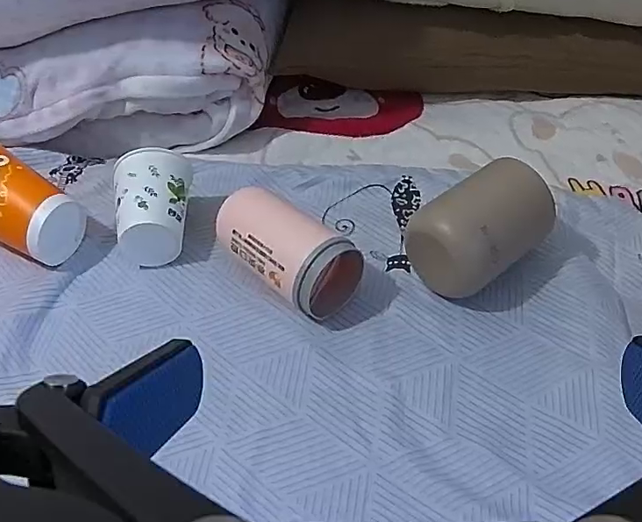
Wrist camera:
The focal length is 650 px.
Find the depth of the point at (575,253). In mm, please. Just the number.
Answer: 529
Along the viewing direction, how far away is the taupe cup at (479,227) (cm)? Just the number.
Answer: 45.5
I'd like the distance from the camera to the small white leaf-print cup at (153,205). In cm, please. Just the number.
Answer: 50.8
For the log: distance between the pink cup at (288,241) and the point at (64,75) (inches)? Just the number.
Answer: 12.4
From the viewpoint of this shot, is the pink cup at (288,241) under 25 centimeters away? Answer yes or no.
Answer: No.
